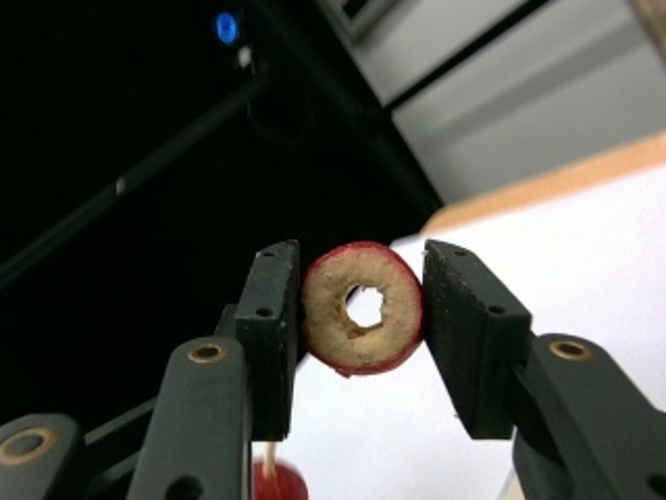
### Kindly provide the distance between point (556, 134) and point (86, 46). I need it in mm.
approx 1404 mm

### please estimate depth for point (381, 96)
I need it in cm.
Close to 171.9 cm.

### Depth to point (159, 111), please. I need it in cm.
Somewhere near 127.7 cm.

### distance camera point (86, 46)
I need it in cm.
It's about 118.0 cm away.

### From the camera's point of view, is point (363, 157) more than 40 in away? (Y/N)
Y.

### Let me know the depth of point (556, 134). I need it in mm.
1448 mm or so.

